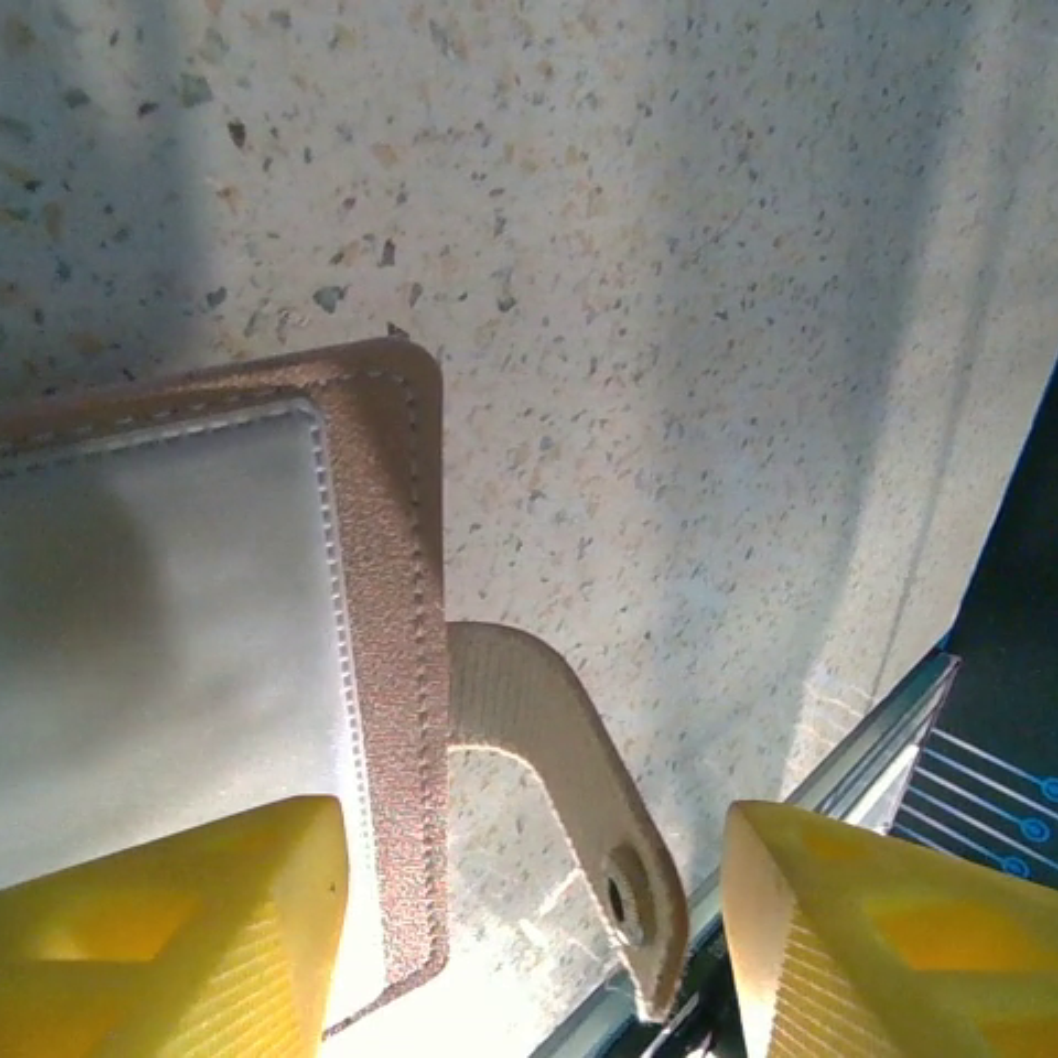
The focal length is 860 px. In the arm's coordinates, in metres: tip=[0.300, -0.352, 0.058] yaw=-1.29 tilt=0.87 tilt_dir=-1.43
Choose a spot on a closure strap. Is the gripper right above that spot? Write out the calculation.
Closure strap: at (554, 761)
Going straight down, the gripper lands at: (405, 751)
Error right in the picture ≈ 0.014 m
Error up in the picture ≈ -0.005 m
Picture right, in the arm's axes = (cos(yaw), sin(yaw)) = (cos(-1.29), sin(-1.29)) = (0.277, -0.961)
Picture up, in the arm's axes = (-sin(yaw), cos(yaw)) = (0.961, 0.277)
Move = error right × picture right + error up × picture up = 0.014 × (0.277, -0.961) + (-0.005) × (0.961, 0.277) = (-0.001, -0.015) m
New position = tip + move = (0.300, -0.352) + (-0.001, -0.015) = (0.299, -0.367) m
Distance to move = √((-0.001)² + (-0.015)²) = 0.015 m
Lined up (within 0.02 m)? 0.015 < 0.02, so yes
